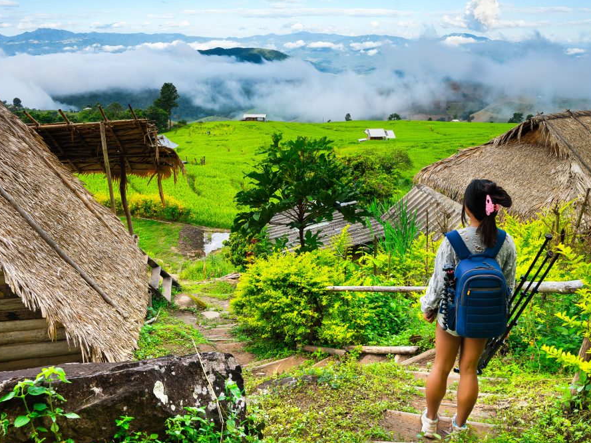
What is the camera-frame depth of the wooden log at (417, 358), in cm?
492.2
